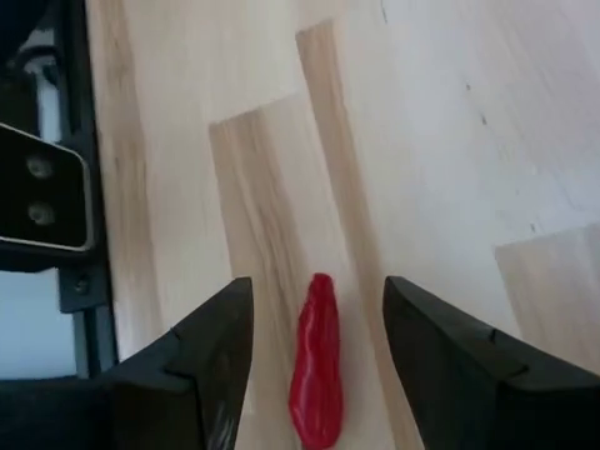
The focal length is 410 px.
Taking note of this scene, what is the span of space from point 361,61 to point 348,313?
0.09 m

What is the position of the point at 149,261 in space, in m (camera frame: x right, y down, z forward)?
(-0.061, 0.015, 0.160)

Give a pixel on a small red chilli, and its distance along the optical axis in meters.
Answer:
[311,363], 0.126 meters

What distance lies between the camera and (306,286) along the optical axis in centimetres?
14.0

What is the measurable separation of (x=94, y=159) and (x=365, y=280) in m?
0.13

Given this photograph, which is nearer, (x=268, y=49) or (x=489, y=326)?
(x=489, y=326)

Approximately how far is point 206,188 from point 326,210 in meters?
0.05

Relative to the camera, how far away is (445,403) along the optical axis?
0.07 meters

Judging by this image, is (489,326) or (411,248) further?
(411,248)

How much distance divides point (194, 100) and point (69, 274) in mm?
89

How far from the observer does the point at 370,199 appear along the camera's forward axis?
0.459ft

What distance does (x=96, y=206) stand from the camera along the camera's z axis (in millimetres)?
167

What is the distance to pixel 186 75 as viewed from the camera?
0.565 feet

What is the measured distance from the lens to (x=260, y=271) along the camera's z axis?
0.15m

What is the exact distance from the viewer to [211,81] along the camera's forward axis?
0.17m

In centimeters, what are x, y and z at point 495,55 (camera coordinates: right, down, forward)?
(6.5, -5.6, 13.7)

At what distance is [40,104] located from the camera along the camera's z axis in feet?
0.55

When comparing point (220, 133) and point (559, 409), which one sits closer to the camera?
point (559, 409)
